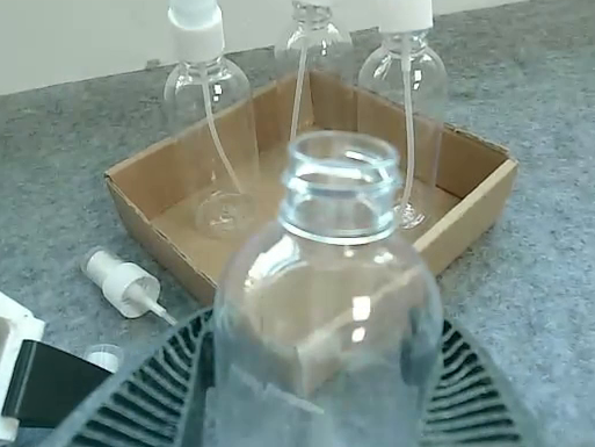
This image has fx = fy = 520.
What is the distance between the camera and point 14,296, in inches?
10.6 inches.
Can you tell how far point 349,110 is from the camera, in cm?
30.6 centimetres.
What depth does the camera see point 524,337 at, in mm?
238 millimetres.
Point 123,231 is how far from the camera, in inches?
11.8 inches.
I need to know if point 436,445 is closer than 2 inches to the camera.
No.
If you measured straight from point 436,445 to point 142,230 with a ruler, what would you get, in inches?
8.1 inches.
